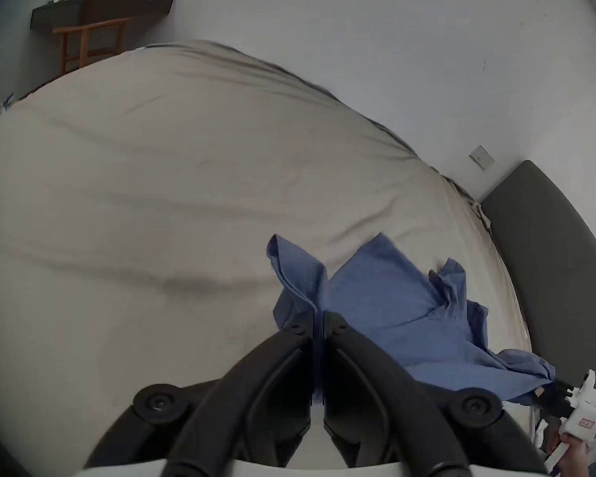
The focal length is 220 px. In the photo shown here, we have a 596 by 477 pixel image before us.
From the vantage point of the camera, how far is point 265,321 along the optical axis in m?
0.256

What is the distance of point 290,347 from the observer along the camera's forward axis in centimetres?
8.2

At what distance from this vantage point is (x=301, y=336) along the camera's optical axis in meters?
0.090

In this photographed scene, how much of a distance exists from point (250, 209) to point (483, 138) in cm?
132.7

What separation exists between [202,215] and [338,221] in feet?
0.804

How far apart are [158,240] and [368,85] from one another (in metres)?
1.089

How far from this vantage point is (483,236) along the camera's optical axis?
2.814ft

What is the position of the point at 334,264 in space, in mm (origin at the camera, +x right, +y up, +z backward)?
(58, -43, -351)

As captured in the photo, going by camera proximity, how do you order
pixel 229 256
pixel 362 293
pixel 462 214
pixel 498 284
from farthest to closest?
1. pixel 462 214
2. pixel 498 284
3. pixel 362 293
4. pixel 229 256

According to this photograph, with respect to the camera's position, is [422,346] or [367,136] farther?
[367,136]

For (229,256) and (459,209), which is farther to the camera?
(459,209)

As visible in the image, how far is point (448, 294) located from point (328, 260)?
0.296 meters

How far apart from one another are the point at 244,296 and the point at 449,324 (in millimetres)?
401

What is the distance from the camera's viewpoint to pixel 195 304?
0.229 metres

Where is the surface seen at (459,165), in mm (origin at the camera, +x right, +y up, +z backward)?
(955, 422, -1030)

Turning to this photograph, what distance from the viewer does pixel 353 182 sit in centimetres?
52.4

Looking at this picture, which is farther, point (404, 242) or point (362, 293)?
point (404, 242)

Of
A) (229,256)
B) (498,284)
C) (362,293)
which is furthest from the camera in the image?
(498,284)

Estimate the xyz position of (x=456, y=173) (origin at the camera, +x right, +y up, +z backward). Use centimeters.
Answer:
(95.6, 38.0, -107.6)

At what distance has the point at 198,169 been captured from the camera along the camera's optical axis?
0.335 meters

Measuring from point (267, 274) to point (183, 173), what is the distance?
0.209 metres

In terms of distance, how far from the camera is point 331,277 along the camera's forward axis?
33.1 cm

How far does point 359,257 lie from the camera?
0.379m
